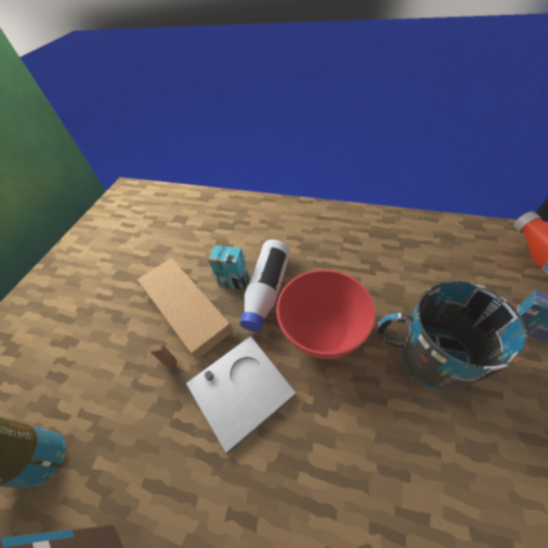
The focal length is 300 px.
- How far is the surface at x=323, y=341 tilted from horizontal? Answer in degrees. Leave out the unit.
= 0
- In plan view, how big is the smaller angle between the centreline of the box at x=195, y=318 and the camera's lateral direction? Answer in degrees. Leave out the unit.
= 49
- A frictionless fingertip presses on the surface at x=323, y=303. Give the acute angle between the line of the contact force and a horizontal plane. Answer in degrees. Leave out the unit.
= 38
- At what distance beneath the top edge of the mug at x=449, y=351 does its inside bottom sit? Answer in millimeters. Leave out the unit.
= 93
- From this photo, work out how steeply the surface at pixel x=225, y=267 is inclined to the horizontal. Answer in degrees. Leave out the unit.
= 90
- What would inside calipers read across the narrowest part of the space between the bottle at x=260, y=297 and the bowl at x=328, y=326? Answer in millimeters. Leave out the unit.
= 21
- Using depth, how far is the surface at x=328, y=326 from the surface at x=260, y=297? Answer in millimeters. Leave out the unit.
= 97
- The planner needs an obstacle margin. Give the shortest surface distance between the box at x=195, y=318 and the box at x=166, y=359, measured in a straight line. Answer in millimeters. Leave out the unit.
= 19
